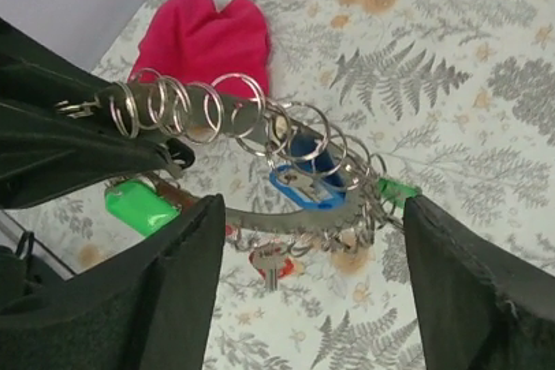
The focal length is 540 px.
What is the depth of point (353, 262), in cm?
51.7
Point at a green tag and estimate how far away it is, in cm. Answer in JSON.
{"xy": [131, 201], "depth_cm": 26.3}
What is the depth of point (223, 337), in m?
0.529
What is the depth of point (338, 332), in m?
0.492
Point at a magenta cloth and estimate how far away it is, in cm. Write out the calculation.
Pixel: (196, 43)
Opposite edges: (148, 29), (270, 45)
Apparent size = sqrt((270 - 148)^2 + (45 - 29)^2) = 123 px
True size ≈ 15.1 cm
Distance from the camera = focal length * true size / apparent size = 540 * 15.1 / 123 = 66.3 cm
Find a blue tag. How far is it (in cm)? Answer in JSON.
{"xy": [308, 193], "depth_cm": 22.1}
